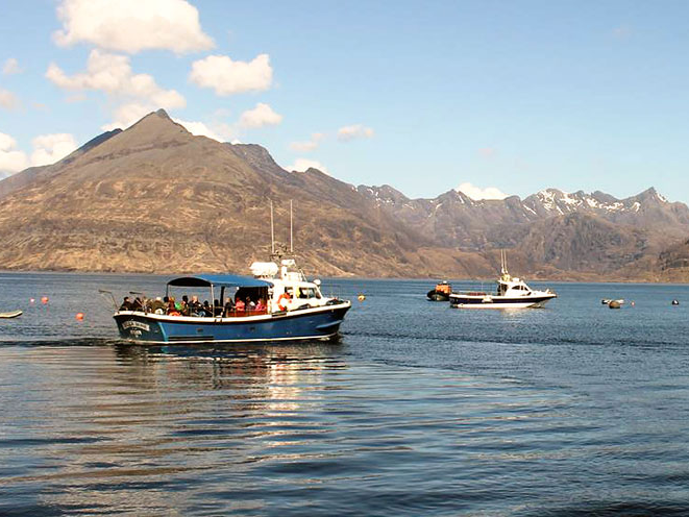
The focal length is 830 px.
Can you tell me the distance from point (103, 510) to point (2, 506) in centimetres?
219

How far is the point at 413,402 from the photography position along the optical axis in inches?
1307

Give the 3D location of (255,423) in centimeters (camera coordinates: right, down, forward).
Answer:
(-297, 554, 2790)

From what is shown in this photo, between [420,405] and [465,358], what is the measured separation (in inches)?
937

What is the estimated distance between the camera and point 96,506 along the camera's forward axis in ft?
58.3

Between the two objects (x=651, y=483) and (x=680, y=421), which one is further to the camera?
(x=680, y=421)

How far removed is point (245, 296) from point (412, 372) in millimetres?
18850

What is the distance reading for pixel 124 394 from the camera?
34321mm

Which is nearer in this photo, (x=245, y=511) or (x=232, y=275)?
(x=245, y=511)

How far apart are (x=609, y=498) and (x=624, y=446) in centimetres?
652

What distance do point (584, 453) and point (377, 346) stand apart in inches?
1546

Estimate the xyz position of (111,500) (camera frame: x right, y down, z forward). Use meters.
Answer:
(-5.07, 5.27, 18.12)

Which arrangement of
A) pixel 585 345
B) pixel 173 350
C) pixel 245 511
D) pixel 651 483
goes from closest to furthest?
pixel 245 511 → pixel 651 483 → pixel 173 350 → pixel 585 345

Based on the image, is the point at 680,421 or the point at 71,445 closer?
the point at 71,445

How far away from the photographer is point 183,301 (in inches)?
2272

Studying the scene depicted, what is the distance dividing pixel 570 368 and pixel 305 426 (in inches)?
1060

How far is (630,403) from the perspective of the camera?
115 ft

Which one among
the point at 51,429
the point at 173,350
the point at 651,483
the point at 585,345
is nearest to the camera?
the point at 651,483

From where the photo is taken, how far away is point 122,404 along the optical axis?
31427mm

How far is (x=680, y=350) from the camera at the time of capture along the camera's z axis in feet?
216

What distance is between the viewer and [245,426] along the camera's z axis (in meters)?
27.2

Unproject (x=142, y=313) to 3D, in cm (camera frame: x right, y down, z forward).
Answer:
(-1356, 367, 5587)

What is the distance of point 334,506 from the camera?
1823 cm
